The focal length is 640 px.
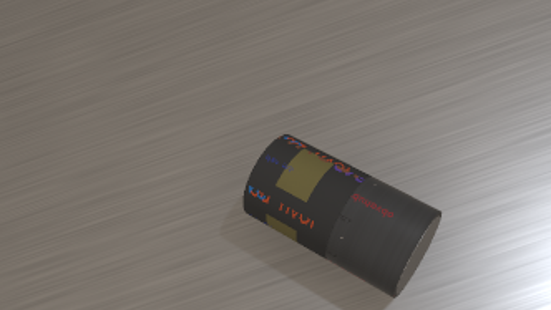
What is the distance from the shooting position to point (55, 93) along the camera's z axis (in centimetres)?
29.1

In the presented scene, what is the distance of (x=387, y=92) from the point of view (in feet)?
0.863

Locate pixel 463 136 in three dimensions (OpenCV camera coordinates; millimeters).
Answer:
(72, -7, 249)

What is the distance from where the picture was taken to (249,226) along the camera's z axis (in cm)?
24.7

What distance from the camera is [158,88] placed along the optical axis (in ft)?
0.928

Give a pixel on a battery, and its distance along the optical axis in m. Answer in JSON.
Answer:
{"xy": [341, 213], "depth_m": 0.208}

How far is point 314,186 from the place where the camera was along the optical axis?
0.213 m

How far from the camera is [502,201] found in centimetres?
23.5

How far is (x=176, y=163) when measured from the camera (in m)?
0.264

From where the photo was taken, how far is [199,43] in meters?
0.290
